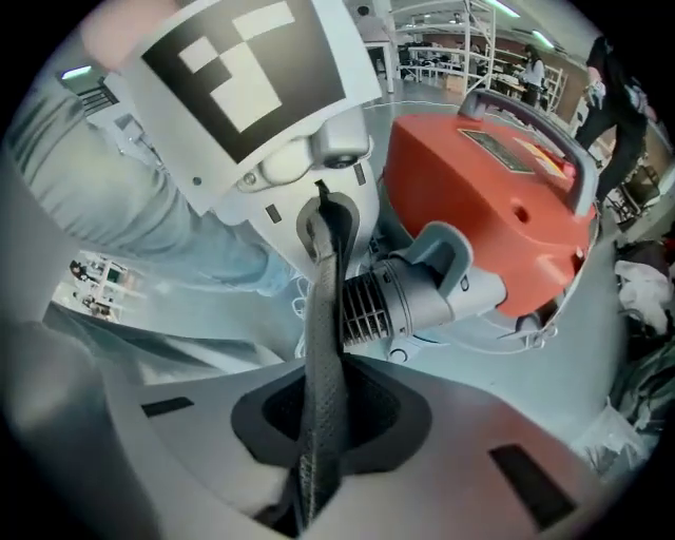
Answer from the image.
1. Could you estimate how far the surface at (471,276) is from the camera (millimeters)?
86
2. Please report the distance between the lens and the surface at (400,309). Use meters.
0.102
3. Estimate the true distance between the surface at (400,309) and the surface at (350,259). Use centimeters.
7.5
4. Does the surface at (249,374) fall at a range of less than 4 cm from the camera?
No.
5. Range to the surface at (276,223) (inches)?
4.0
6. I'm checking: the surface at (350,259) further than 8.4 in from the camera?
No.
